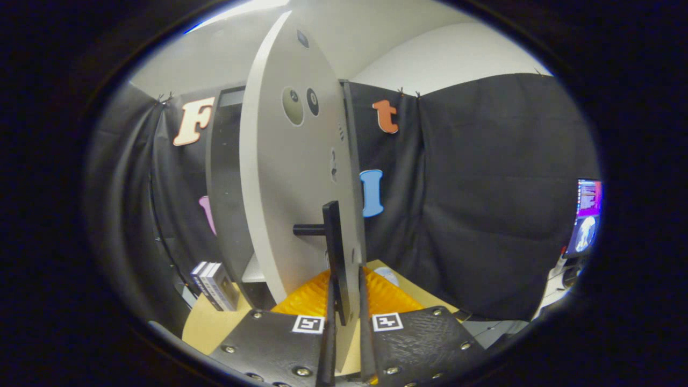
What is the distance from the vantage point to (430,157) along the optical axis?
1.11m

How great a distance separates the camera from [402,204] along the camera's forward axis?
1.11 meters

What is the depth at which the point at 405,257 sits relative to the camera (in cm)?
119.3

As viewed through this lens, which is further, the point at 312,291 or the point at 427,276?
the point at 427,276

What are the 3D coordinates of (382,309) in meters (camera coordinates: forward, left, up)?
(0.078, -0.019, -0.069)

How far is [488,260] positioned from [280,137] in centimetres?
122.0

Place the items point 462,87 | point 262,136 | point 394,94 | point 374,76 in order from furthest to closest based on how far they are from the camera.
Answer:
point 374,76, point 394,94, point 462,87, point 262,136

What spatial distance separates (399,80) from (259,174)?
182.7 cm

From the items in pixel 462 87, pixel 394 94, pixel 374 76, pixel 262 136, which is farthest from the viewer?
pixel 374 76

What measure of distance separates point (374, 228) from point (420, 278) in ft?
2.30

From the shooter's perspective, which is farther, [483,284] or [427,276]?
[427,276]

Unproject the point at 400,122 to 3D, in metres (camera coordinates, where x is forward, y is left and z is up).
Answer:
(1.055, -0.362, 0.606)

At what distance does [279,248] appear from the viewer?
109mm

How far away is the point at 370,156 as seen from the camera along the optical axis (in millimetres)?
992

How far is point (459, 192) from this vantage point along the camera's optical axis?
0.96m

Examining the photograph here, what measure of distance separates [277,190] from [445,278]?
137.2 cm

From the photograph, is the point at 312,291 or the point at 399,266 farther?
the point at 399,266

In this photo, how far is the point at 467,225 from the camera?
91.0 centimetres

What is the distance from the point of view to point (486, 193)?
2.595 ft

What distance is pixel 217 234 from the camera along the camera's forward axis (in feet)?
1.17

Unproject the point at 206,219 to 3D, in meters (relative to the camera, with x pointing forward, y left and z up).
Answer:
(0.679, 0.719, -0.111)

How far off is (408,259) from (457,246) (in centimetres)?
39.5

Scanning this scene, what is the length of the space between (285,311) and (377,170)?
989mm
